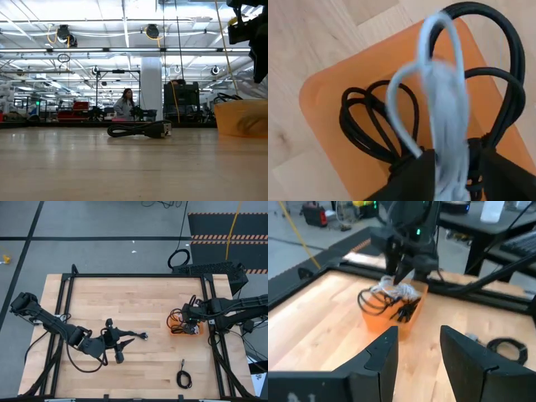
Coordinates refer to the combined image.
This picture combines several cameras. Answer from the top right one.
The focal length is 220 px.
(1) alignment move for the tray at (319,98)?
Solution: left: 11.7 centimetres, up: 0.3 centimetres
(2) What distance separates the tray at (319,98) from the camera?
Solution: 20.0 centimetres
